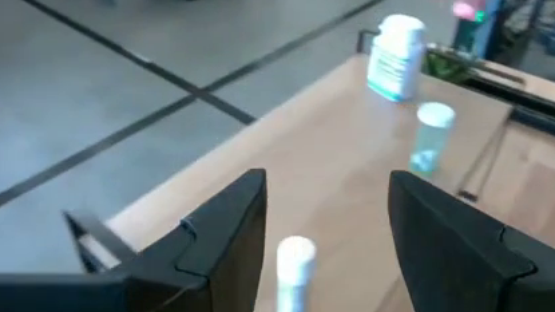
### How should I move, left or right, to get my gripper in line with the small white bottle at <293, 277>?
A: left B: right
A

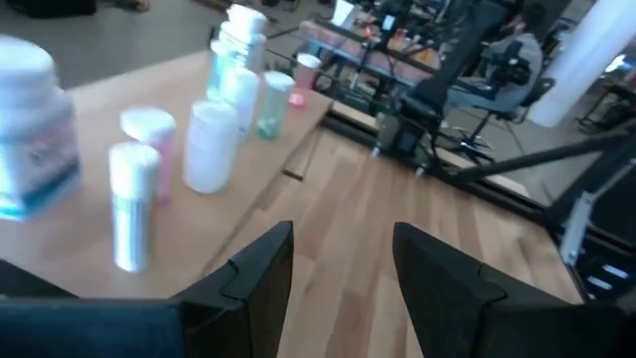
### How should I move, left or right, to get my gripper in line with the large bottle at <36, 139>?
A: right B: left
B

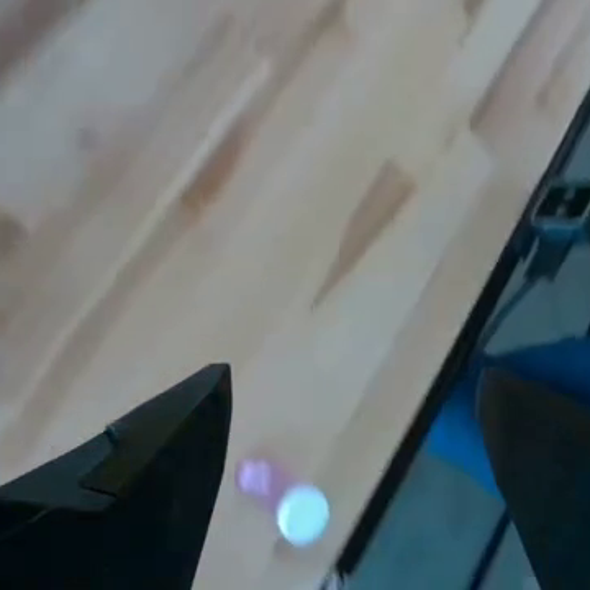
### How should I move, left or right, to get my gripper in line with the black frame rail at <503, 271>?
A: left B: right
B

